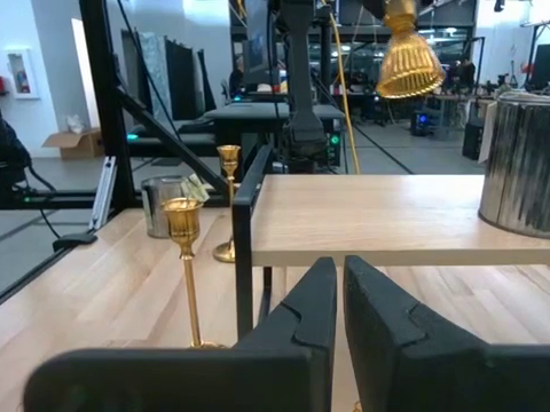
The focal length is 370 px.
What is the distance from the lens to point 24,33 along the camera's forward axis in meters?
3.04

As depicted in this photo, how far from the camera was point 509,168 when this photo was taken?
249 mm

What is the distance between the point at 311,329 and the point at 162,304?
0.42m

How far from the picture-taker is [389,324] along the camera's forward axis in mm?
66

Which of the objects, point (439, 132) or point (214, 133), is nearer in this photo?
point (214, 133)

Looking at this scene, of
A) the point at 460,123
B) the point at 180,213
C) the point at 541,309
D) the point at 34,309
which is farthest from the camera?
the point at 460,123

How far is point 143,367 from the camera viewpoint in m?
0.04

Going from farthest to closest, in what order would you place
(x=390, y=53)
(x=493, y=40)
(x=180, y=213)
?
(x=493, y=40) → (x=390, y=53) → (x=180, y=213)

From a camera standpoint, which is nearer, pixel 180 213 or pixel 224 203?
pixel 180 213

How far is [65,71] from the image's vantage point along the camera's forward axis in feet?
10.99

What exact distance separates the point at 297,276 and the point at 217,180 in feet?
1.14

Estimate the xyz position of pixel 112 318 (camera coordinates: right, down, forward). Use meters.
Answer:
(-0.177, 0.124, 0.423)

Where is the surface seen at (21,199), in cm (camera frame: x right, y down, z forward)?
(-44.8, -1.1, 69.5)

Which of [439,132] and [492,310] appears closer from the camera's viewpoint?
[492,310]

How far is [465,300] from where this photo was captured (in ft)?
1.40

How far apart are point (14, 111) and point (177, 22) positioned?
1.53m

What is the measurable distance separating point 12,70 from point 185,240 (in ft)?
11.89

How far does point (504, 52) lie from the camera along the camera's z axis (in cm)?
330.1

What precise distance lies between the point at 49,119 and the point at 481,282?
11.889 ft

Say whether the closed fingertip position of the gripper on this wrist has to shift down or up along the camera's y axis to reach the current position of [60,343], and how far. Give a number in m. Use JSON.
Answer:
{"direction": "down", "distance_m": 0.118}

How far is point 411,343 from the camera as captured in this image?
2.31 inches

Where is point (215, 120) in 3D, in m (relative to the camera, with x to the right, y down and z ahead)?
(-0.165, -0.242, 1.078)

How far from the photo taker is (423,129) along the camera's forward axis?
3764 millimetres

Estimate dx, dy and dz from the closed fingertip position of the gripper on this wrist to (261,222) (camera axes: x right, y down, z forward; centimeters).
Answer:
(-2.9, -0.7, 17.2)

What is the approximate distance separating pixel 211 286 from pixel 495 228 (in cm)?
33.8

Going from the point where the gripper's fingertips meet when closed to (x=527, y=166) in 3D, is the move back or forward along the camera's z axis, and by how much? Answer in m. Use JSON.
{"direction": "forward", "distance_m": 0.128}

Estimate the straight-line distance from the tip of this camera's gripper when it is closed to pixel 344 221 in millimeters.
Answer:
174
